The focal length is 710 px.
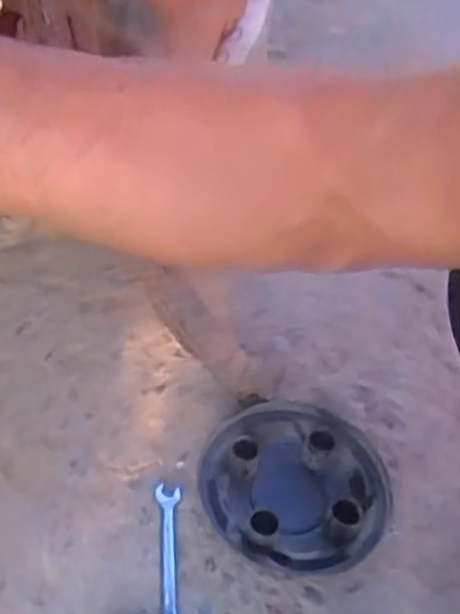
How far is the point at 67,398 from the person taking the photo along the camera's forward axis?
69.6 centimetres

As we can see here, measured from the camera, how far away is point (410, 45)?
4.104ft

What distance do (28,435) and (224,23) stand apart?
1.361 feet

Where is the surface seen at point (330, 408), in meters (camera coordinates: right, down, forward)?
(0.096, 0.101, 0.710)

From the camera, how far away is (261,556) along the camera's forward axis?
0.595m

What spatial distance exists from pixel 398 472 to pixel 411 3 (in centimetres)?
92.6

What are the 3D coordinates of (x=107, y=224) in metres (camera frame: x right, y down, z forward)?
(-0.053, -0.035, 0.304)

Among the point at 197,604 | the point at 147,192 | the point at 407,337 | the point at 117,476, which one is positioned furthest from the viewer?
the point at 407,337

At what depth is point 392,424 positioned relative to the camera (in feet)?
2.340

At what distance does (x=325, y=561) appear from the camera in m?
0.595

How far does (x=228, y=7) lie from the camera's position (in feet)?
2.057

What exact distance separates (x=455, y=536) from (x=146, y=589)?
28.1 cm

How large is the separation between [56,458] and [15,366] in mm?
116

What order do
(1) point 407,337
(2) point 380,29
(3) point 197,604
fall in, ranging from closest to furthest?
(3) point 197,604 → (1) point 407,337 → (2) point 380,29

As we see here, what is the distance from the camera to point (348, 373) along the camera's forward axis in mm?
752

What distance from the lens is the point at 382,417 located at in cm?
71.7

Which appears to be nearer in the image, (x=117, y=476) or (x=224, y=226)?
(x=224, y=226)

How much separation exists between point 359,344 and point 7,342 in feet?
1.229

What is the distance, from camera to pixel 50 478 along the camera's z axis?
25.33 inches

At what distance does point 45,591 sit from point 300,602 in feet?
0.708

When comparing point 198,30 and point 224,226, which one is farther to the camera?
point 198,30

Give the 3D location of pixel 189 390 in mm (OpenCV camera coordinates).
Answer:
(-43, 87, 721)
